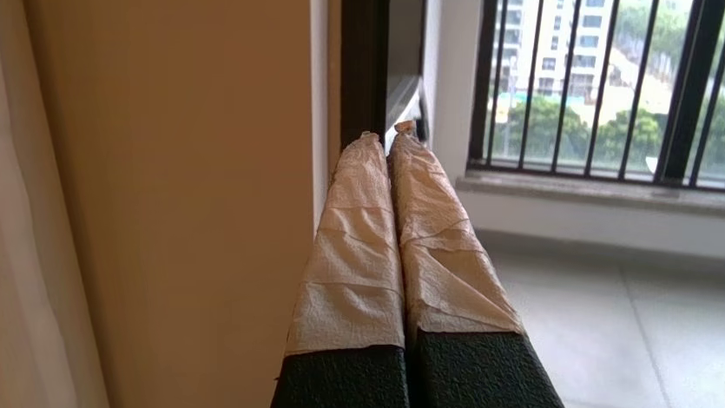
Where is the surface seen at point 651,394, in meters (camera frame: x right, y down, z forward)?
(0.830, 0.548, 1.657)

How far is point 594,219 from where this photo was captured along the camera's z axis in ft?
7.62

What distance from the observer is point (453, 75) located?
219.5 cm

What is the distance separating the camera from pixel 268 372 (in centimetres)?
68.1

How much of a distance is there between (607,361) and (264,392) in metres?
1.41

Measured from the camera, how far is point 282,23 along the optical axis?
1.586 ft

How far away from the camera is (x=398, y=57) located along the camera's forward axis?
58.35 inches

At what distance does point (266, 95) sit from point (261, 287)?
22.3 centimetres

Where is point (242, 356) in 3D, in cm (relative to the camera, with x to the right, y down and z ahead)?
(-14.6, 18.5, 68.0)

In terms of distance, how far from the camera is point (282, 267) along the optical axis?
60.3 cm

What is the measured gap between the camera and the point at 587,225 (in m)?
2.34

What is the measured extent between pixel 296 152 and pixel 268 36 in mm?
111

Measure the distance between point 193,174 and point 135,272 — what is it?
17.9 centimetres

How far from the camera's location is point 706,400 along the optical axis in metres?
1.64

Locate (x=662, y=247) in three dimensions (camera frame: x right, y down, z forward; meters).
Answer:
(1.211, 0.177, 2.313)

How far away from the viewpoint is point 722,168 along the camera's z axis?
2.31 meters
